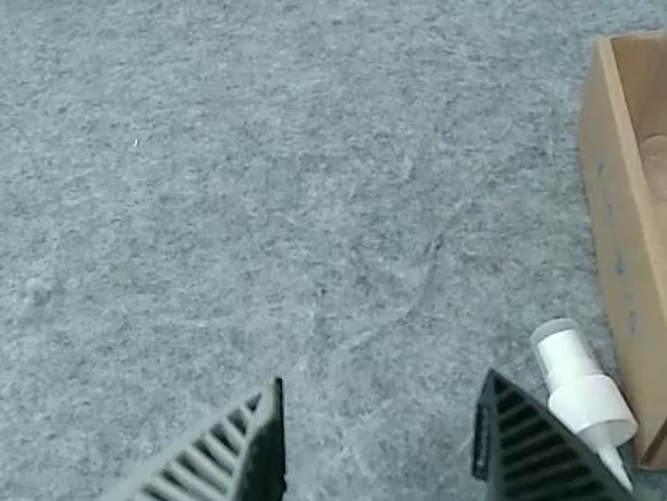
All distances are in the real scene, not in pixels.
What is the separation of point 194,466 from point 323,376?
0.15 meters

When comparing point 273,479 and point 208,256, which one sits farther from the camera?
point 208,256

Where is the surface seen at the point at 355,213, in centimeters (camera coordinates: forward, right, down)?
(30.2, 0.9, -1.5)

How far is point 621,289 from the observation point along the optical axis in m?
0.24

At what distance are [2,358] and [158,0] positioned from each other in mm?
235

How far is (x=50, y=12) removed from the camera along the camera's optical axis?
0.42 metres

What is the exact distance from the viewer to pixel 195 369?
0.855 ft

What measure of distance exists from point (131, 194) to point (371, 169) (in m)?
0.10

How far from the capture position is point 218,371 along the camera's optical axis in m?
0.26

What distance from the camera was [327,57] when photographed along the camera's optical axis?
374 millimetres

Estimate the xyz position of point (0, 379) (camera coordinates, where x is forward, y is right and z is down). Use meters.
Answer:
(0.267, -0.120, 0.047)

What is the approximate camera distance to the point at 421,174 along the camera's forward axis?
31.3 centimetres

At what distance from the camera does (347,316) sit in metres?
0.27

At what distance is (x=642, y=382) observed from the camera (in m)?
0.22

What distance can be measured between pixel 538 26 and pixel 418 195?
0.14 metres

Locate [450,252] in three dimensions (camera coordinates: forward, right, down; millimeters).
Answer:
(284, 46, 1)

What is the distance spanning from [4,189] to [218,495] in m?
0.28

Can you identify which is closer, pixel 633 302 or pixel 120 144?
pixel 633 302

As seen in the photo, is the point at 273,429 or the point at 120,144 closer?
the point at 273,429

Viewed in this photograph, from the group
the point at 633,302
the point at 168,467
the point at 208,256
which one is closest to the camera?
the point at 168,467

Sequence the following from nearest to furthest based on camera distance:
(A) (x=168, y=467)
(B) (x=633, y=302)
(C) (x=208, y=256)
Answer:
(A) (x=168, y=467), (B) (x=633, y=302), (C) (x=208, y=256)

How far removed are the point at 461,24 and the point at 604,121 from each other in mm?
142

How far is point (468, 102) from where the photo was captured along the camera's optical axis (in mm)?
342
